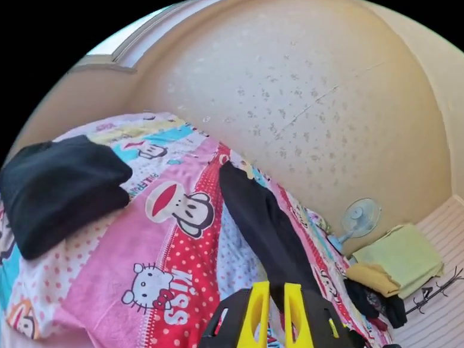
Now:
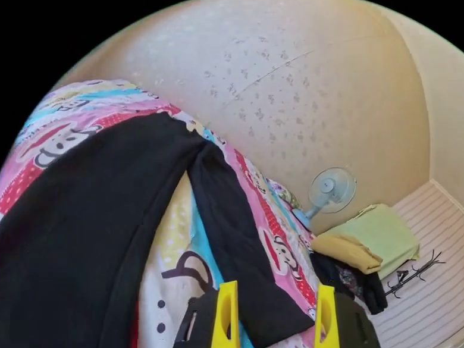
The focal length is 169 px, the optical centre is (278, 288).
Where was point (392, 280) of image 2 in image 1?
[418, 296]
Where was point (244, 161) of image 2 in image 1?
[286, 195]
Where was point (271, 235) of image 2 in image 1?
[318, 270]
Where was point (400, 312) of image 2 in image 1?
[425, 327]
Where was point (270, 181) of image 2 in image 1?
[308, 211]
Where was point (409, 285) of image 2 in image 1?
[433, 301]
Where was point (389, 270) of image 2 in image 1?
[414, 288]
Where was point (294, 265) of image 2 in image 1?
[335, 292]
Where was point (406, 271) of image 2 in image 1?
[431, 288]
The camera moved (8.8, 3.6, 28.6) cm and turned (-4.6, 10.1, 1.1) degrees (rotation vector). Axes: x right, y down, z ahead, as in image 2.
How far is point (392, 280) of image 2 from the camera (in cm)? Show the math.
Same point in image 1: (418, 296)
Lens distortion: too large to triangulate
Estimated depth ≈ 220.5 cm
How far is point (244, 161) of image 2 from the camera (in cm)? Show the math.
Same point in image 1: (286, 195)
Lens distortion: too large to triangulate
Estimated depth ≈ 125.6 cm
